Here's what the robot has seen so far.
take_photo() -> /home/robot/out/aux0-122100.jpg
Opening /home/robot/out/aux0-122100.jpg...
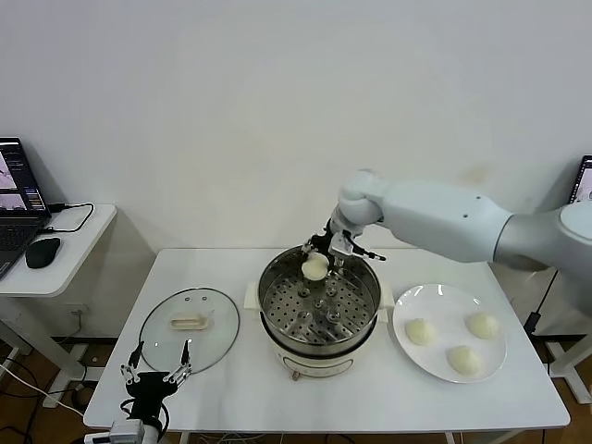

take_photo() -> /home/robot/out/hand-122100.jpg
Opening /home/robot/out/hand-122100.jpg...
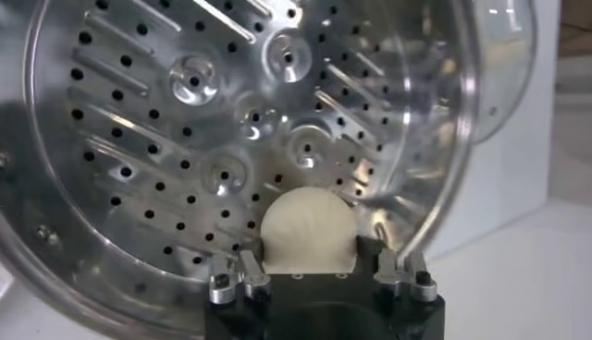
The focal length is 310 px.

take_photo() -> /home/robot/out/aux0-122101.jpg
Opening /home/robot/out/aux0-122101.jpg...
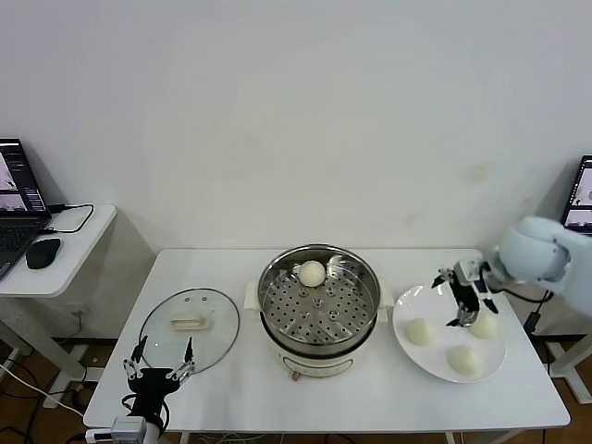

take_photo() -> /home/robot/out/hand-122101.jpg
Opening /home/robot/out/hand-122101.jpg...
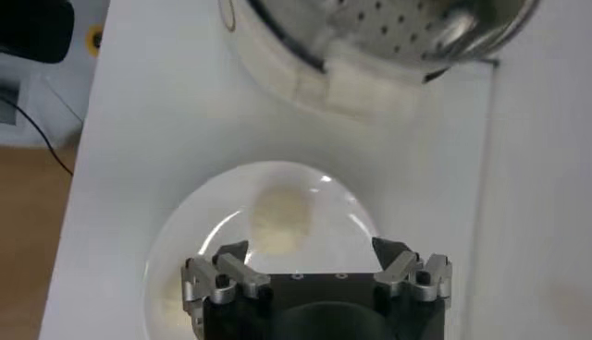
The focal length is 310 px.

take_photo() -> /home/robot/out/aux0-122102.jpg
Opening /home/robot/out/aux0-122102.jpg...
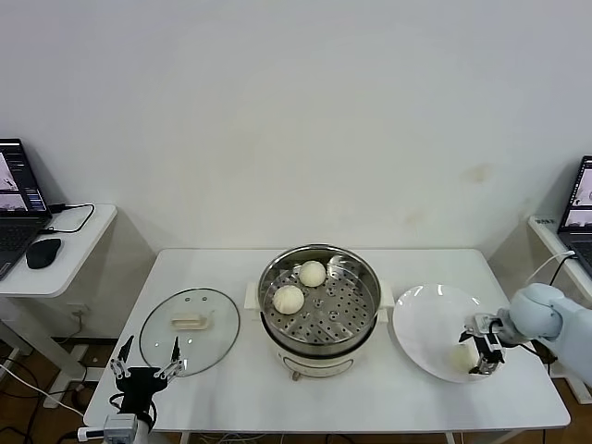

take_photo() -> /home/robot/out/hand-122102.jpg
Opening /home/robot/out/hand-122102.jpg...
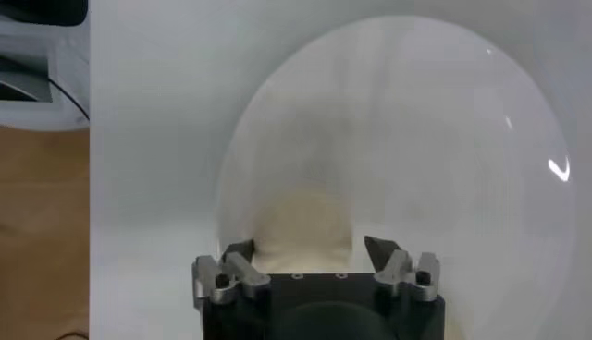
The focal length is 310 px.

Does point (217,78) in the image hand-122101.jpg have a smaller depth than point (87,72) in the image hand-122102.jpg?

yes

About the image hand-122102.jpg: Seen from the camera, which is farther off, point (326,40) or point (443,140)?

point (443,140)

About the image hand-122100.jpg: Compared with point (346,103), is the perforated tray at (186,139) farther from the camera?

no

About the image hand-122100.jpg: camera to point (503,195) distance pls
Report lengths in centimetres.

roughly 57.3 cm

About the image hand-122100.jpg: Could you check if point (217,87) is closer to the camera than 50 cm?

yes

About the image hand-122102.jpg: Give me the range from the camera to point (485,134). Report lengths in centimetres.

roughly 26.9 cm

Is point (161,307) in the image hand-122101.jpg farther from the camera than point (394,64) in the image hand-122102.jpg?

yes

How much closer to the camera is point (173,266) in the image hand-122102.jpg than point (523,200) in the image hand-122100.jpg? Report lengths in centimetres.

36.1 cm

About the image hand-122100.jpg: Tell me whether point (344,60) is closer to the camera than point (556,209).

yes

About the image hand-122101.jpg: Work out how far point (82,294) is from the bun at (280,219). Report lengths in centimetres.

roughly 24.1 cm

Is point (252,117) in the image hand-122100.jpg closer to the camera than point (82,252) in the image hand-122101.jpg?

yes

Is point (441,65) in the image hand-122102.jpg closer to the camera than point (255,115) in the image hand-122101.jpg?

yes

